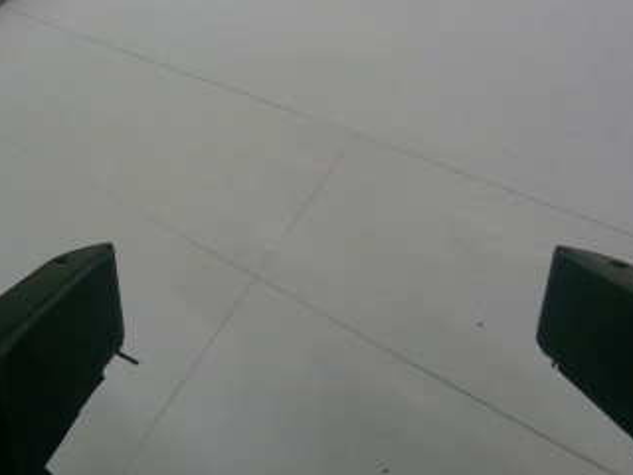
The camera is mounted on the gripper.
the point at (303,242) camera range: 0.201 metres.
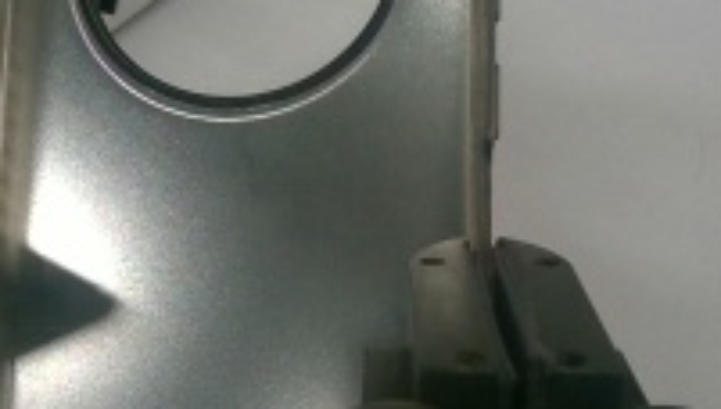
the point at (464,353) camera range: 0.079 metres.
